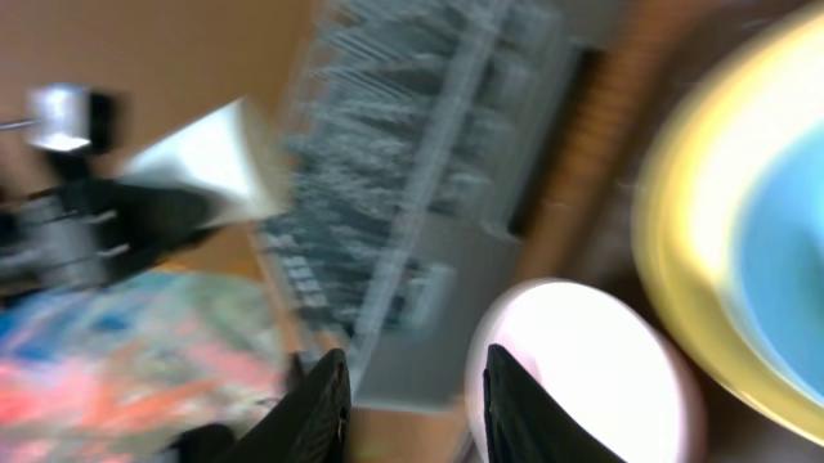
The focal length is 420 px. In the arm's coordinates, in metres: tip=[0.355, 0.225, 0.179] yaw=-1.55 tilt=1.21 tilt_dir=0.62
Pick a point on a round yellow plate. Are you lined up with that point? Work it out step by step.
Round yellow plate: at (753, 107)
Where the gripper would land if it went straight down: (748, 408)
Gap right in the image ≈ 0.048 m
Gap up in the image ≈ 0.132 m
Image right, in the arm's axes = (cos(yaw), sin(yaw)) = (cos(-1.55), sin(-1.55)) = (0.021, -1.000)
Image up, in the arm's axes = (-sin(yaw), cos(yaw)) = (1.000, 0.021)
Move = gap right * image right + gap up * image up = 0.048 * (0.021, -1.000) + 0.132 * (1.000, 0.021) = (0.133, -0.045) m
New position = tip + move = (0.355, 0.225) + (0.133, -0.045) = (0.488, 0.180) m
Length of the move = sqrt(0.133^2 + (-0.045)^2) = 0.140 m
Lined up (within 0.02 m)? 0.140 >= 0.02, so no
